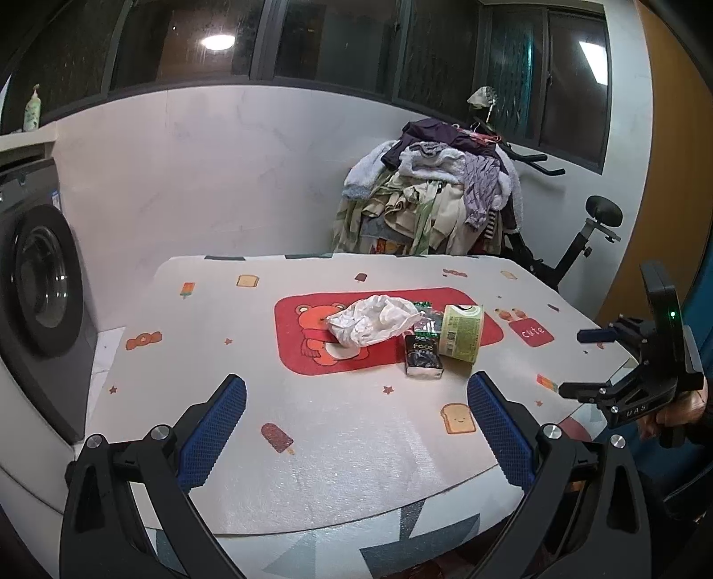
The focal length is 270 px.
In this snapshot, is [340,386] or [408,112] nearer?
[340,386]

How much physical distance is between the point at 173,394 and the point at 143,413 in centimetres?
4.6

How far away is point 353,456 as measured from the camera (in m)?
0.23

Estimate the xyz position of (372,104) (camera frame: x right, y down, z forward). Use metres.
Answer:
(0.084, -0.904, 1.061)

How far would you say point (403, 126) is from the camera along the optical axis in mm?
1197

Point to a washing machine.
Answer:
(43, 285)

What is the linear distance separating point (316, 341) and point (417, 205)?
0.72 meters

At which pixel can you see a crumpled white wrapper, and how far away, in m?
[372, 322], 0.351 m

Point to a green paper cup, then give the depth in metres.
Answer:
(460, 331), 0.328 metres

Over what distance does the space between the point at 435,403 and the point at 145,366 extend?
366mm

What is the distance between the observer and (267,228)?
1.15m

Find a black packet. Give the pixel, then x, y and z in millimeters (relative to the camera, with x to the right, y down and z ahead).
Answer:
(422, 356), at (88, 78, 342)

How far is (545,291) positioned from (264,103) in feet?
3.86

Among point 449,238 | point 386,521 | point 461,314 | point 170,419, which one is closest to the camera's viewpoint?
point 386,521

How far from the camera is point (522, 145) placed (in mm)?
1374

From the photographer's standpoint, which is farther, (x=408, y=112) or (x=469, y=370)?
(x=408, y=112)

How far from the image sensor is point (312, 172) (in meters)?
1.12

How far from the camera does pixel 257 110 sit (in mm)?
849

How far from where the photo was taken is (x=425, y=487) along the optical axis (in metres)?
0.21

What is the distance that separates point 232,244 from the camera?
1.10 m

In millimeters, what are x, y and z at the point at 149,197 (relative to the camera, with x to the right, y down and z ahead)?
(-793, -384, 790)

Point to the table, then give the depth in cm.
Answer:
[312, 468], 21.8 cm

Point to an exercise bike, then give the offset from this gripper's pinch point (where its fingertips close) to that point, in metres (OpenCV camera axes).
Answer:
(575, 250), offset (1.024, -0.250, 0.823)
